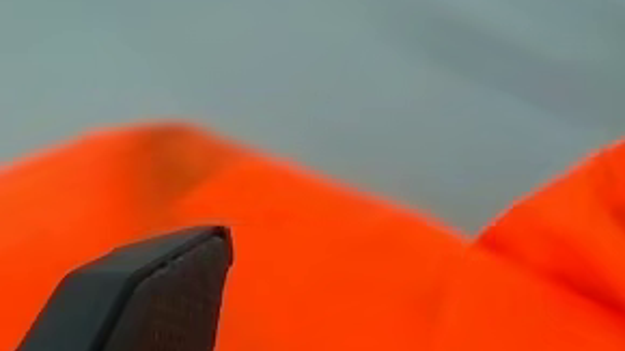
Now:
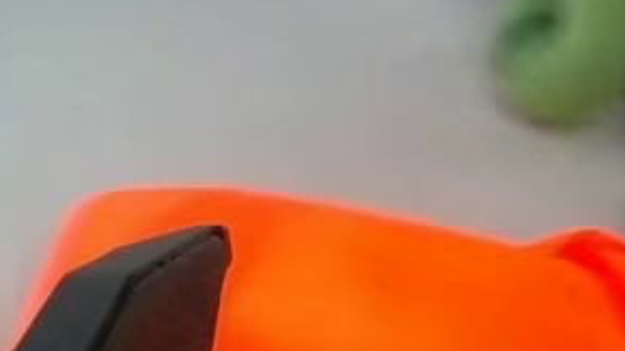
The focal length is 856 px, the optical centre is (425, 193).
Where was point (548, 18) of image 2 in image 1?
moved
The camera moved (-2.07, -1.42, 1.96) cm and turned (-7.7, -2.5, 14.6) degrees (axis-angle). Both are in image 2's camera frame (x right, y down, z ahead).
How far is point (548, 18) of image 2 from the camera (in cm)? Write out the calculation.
In image 1: it moved, so can't triangulate
Estimated depth ≈ 25.7 cm
